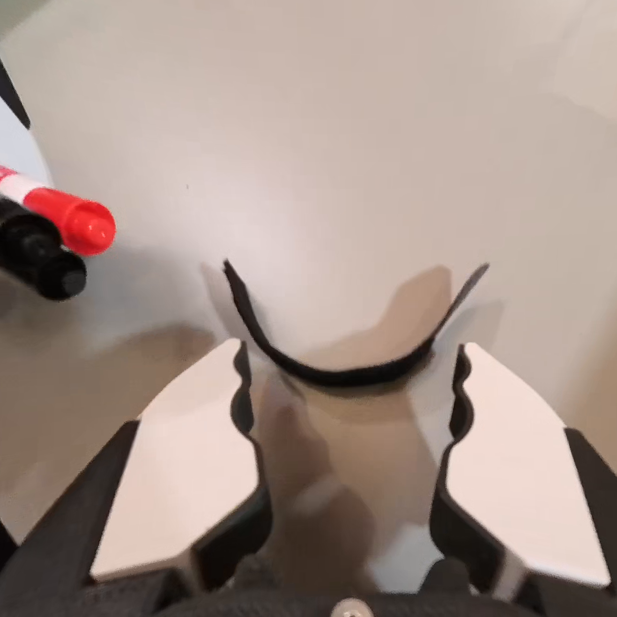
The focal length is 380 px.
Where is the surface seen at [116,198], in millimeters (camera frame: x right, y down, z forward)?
(-101, -57, 231)

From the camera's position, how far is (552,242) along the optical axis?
0.16m

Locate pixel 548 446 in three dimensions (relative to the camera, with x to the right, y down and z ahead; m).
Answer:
(0.054, 0.031, 0.075)

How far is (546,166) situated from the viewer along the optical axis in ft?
0.58

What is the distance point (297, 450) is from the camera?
0.490ft

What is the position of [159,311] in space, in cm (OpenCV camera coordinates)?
(-7.0, 0.4, 19.4)

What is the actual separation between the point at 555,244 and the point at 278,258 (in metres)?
0.13

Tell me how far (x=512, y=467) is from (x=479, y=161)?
160mm

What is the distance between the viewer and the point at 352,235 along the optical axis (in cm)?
18.6

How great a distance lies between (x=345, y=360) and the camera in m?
0.16

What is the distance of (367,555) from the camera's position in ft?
0.41

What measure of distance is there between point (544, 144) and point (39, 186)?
0.693 ft

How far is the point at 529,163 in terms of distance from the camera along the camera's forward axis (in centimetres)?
17.9

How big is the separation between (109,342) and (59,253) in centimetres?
6.6

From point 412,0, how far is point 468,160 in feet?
0.39

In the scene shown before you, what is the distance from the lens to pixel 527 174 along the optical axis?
17.7cm

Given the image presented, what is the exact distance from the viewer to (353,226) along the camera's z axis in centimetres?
18.8
